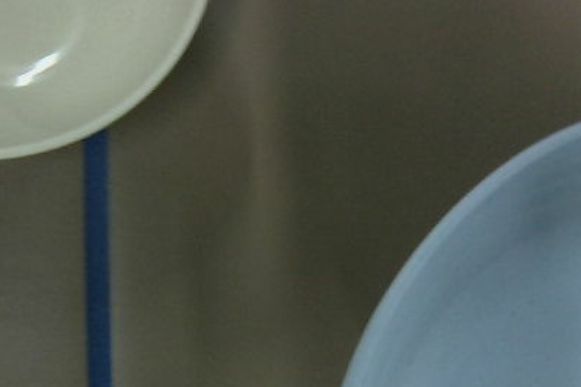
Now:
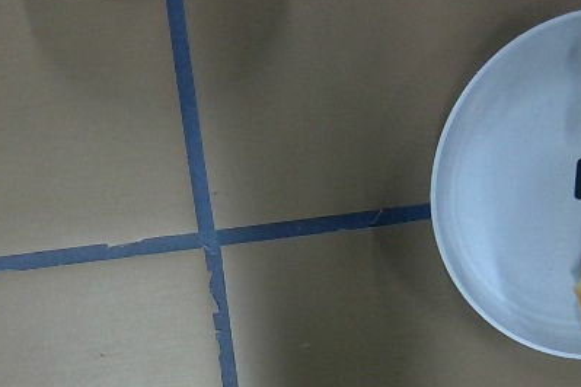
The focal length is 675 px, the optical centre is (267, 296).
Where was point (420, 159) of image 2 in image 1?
out of view
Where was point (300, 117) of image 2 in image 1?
[252, 333]
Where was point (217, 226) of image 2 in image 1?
out of view
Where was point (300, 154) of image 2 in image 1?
[247, 383]
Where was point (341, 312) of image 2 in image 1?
out of view
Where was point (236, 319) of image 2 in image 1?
out of view
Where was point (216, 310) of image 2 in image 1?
out of view
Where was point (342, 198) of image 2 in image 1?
out of view
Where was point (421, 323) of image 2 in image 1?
out of view
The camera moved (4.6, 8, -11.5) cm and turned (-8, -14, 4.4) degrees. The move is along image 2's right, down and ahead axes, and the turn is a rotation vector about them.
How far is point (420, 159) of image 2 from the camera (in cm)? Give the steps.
In image 1: out of view, so can't triangulate
Estimated depth ≈ 41.0 cm
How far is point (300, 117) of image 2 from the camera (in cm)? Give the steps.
In image 1: (252, 333)
Lens distortion: small
Without the rotation = (252, 333) rotated by (8, 14, -4.4) degrees = (419, 233)
Parallax in x = 419 - 300 = 119 px
Pixels from centre = 419 - 267 = 152 px
Depth = (focal length · move right - pixels from centre · move ahead) / parallax = (675 · 4.6 - 152 · (-11.5)) / 119 = (3105 - (-1748)) / 119 = 4853 / 119 = 40.8 cm
